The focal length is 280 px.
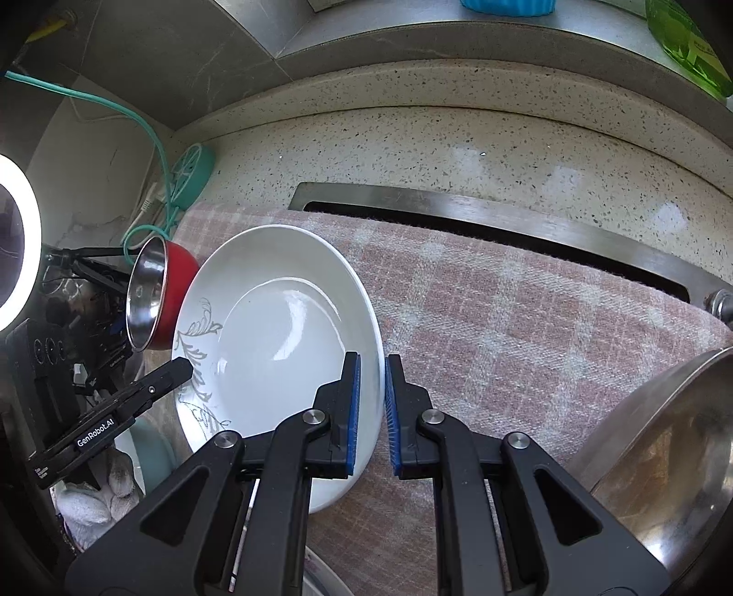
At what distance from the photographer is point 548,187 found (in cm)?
16.5

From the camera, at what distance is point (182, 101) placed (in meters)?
0.30

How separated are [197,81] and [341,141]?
0.24m

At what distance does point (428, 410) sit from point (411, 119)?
243mm

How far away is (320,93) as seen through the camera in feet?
0.79

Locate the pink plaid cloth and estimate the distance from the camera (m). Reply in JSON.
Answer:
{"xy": [527, 321], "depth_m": 0.131}

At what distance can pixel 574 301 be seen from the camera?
0.12m

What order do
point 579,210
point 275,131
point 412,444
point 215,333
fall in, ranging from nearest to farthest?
point 412,444
point 579,210
point 215,333
point 275,131

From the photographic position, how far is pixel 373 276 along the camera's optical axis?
0.569ft

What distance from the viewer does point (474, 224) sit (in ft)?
0.59

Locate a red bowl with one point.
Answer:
[158,298]

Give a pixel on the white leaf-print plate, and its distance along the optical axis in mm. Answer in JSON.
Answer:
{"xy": [275, 339], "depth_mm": 183}

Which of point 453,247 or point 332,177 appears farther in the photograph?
point 332,177

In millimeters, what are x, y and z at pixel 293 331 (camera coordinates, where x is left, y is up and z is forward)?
(48, -27, 177)

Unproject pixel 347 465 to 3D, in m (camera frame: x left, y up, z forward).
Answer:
(0.006, -0.047, 0.065)

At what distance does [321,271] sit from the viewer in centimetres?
16.4

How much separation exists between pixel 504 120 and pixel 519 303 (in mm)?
164

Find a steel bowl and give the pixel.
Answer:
(664,459)

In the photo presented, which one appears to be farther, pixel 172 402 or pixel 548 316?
pixel 172 402

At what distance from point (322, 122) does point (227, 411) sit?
30.0cm

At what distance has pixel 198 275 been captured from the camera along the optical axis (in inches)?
7.52
